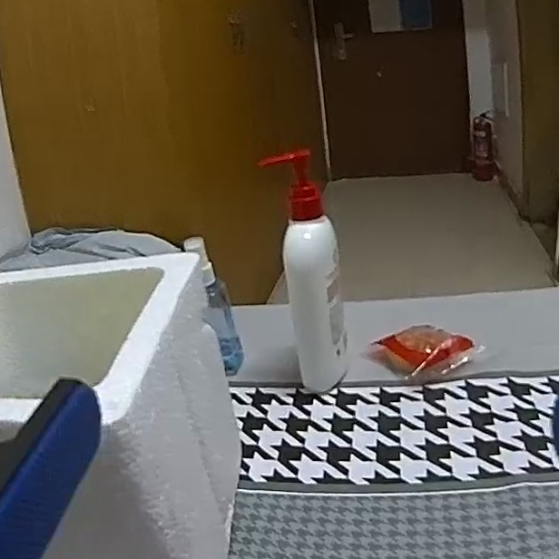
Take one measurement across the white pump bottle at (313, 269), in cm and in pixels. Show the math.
Physical size ≈ 4.5 cm
Opposite edges: (284, 275), (339, 265)
Apparent size = √((339 - 284)² + (275 - 265)²) = 56 px
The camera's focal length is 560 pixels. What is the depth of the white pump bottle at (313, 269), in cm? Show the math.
Distance = focal length × physical size / apparent size = 560 × 4.5 / 56 = 45.0 cm
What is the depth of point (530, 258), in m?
2.486
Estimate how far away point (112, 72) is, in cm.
145.8
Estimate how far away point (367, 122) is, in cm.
397.7
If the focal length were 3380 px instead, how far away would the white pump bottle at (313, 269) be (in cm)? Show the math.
Distance = focal length × physical size / apparent size = 3380 × 4.5 / 56 = 271.6 cm
